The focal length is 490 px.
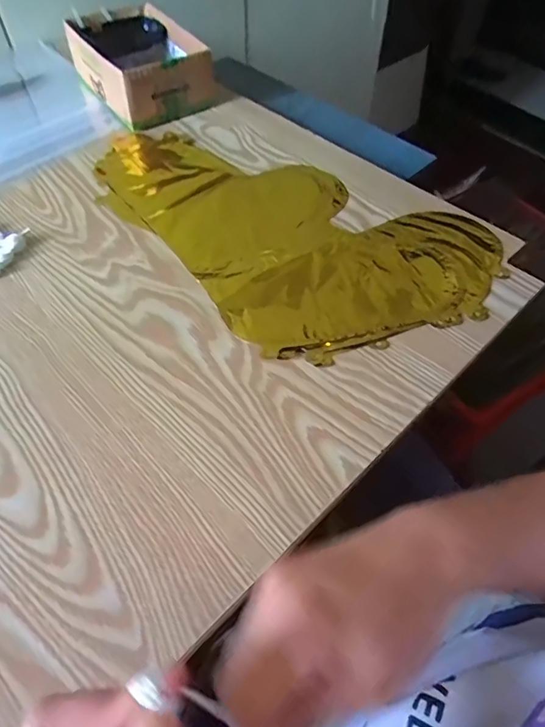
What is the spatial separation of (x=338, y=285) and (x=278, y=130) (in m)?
0.286

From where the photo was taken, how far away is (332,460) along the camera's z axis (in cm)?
35.9

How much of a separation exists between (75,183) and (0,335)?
22.7 centimetres

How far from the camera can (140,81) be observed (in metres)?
0.595

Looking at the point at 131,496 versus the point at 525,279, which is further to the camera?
the point at 525,279

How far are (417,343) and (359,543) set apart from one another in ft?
0.751

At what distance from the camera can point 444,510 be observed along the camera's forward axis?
26.3 centimetres

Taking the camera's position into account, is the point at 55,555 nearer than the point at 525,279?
Yes

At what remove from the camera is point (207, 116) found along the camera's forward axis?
66.3cm

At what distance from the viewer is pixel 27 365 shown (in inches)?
16.24

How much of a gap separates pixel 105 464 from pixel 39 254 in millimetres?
256

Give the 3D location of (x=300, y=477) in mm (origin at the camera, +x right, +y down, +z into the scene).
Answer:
(20, 82, 351)

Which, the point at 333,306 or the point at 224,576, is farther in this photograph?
the point at 333,306

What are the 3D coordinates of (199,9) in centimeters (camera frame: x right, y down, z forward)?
(-15.4, -74.7, 103.5)

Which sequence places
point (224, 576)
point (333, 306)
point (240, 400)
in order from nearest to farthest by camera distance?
1. point (224, 576)
2. point (240, 400)
3. point (333, 306)

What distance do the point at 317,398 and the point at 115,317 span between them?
20.0cm

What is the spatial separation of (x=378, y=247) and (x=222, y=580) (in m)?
0.342

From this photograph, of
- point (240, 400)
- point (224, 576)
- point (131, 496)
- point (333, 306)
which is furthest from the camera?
point (333, 306)

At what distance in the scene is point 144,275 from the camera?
0.476 metres

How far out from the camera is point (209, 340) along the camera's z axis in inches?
16.79

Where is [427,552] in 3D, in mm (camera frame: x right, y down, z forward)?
(74, 90, 235)

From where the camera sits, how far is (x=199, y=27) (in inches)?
41.95

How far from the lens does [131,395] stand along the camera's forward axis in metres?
0.394
